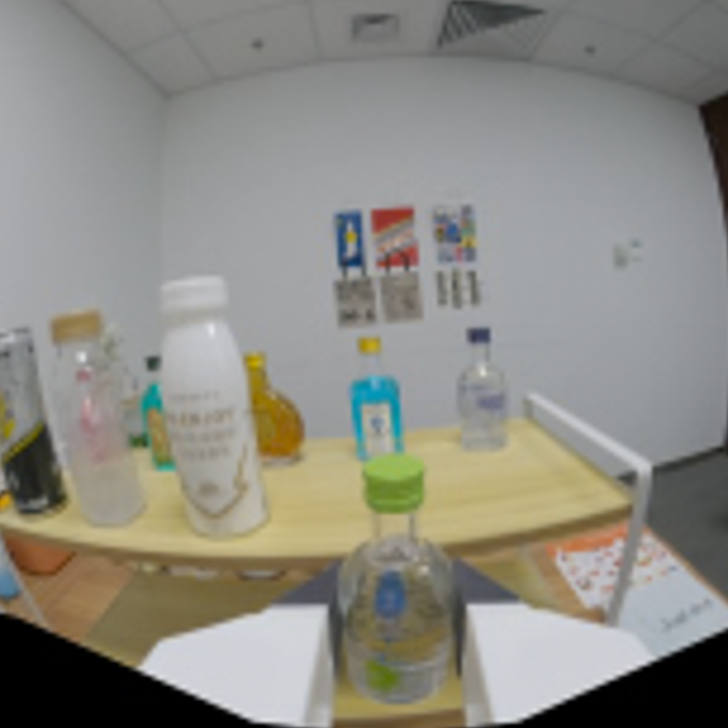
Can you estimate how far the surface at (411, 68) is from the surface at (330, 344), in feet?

5.2 ft

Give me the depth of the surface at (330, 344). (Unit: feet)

6.7 ft

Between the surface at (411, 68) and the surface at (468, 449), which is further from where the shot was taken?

the surface at (411, 68)

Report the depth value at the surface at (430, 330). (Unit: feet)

6.7 ft

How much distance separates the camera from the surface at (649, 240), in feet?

6.4 ft

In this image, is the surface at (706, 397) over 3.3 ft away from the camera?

yes

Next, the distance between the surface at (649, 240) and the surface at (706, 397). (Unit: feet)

3.8 ft

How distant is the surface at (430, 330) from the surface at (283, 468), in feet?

5.8 ft

